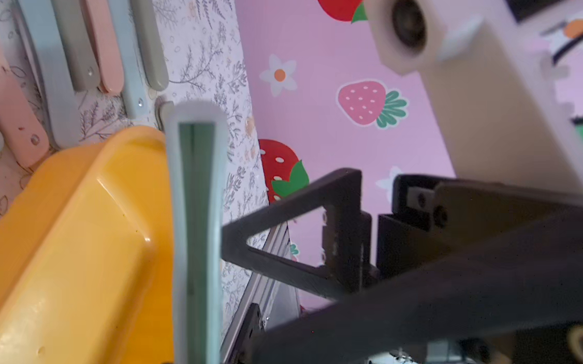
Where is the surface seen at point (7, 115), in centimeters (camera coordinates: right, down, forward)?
(-14.6, -3.3, 15.2)

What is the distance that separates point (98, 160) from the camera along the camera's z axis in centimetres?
14.7

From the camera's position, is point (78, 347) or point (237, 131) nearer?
point (78, 347)

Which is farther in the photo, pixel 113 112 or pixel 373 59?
pixel 373 59

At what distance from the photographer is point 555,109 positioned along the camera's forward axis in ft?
0.39

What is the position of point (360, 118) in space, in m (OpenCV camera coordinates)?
(0.098, -0.091, 0.573)

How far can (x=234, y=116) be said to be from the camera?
456mm

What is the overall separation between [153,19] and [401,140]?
0.42m

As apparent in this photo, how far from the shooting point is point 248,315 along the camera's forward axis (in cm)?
50.3

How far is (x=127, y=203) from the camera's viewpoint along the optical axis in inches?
9.66

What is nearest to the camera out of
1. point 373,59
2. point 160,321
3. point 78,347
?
point 78,347

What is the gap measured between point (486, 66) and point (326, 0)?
0.42m

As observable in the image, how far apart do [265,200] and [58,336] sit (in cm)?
40.6

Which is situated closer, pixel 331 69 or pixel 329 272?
pixel 329 272

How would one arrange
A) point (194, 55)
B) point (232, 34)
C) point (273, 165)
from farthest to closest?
1. point (273, 165)
2. point (232, 34)
3. point (194, 55)

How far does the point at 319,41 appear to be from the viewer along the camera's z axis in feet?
1.73

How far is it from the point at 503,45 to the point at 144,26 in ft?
0.79

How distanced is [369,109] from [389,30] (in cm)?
43.8

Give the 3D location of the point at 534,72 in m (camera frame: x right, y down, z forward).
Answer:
(0.066, -0.029, 0.119)

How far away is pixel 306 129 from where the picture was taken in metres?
0.60

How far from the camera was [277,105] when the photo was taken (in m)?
0.59

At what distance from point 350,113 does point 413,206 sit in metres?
0.41

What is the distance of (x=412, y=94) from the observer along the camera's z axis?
54.0 cm
